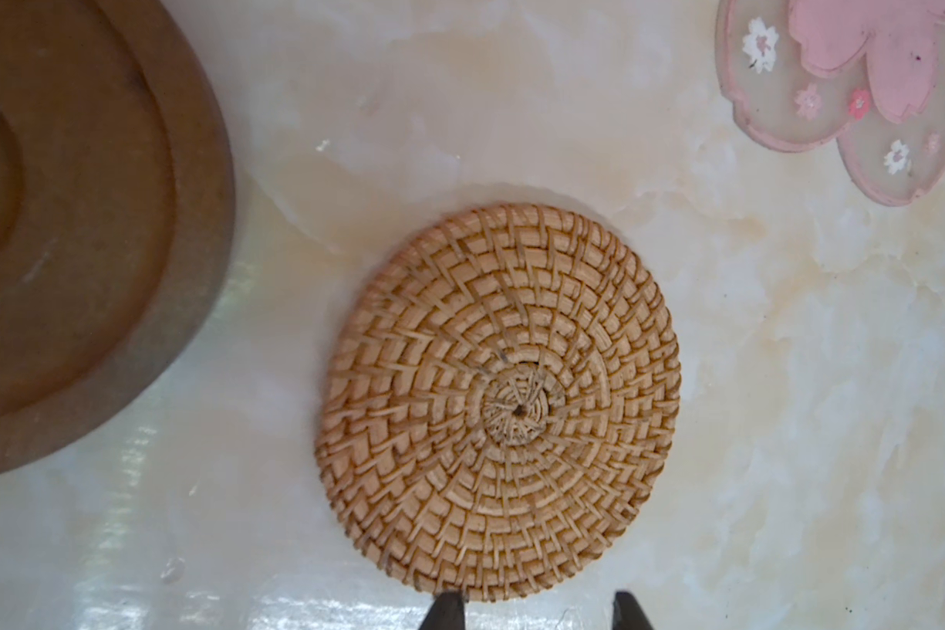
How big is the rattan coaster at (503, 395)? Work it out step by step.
Real size ≈ 10.5 cm
Edges: (466, 595), (536, 206)
Apparent size = √((536 - 466)² + (595 - 206)²) = 395 px
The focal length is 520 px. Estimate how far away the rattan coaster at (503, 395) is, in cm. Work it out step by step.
Distance from the camera = focal length · real size / apparent size = 520 · 10.5 / 395 = 13.8 cm
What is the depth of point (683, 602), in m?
0.190
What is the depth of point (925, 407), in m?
0.227
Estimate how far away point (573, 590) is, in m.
0.170
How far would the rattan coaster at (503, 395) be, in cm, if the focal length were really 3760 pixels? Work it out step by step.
Distance from the camera = focal length · real size / apparent size = 3760 · 10.5 / 395 = 99.9 cm
